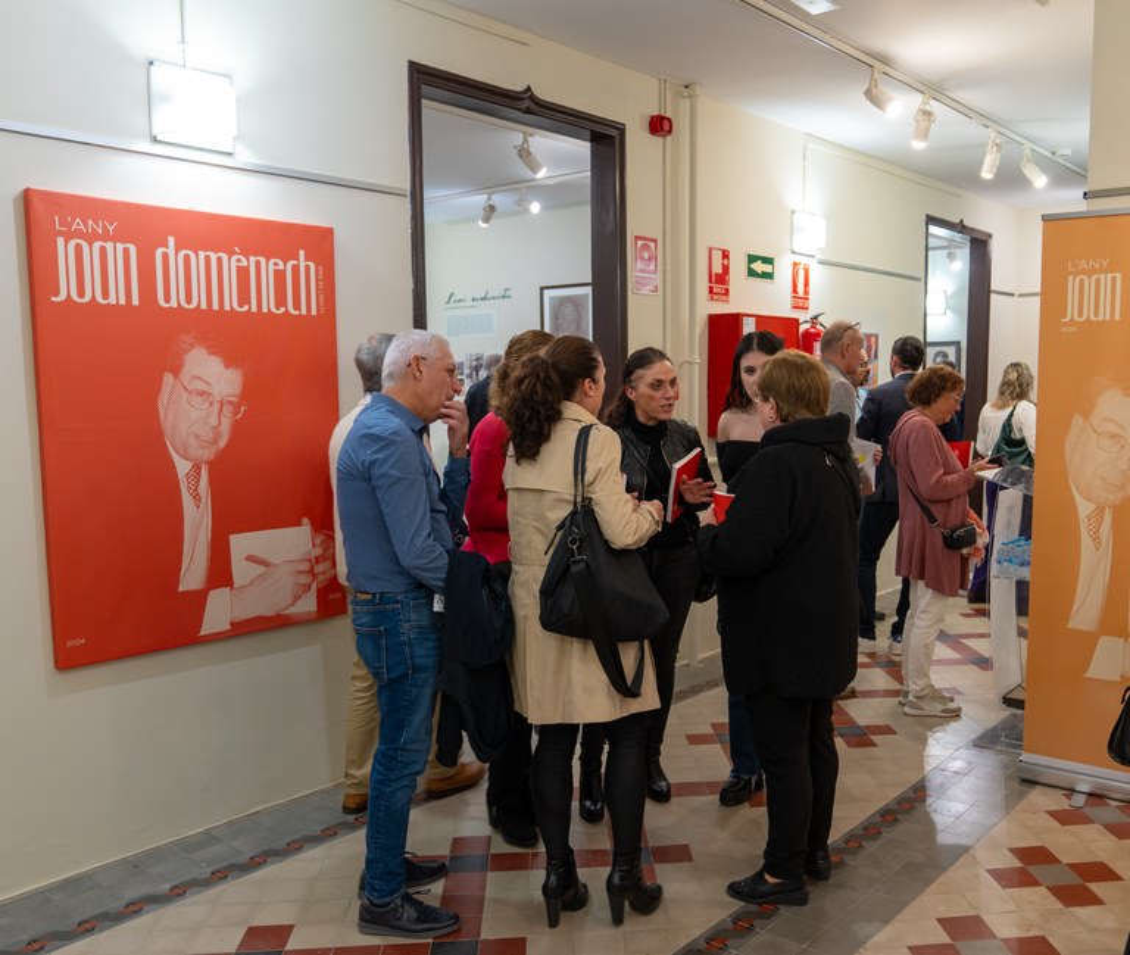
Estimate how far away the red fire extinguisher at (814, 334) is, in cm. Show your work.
Opposite edges: (819, 312), (808, 353)
Physical size ~ 25.7 cm
Size in the image = sqrt((819 - 808)**2 + (353 - 312)**2) = 42 px
Focal length ~ 1030 px
Depth = focal length * physical size / size in the image = 1030 * 25.7 / 42 = 630.3 cm
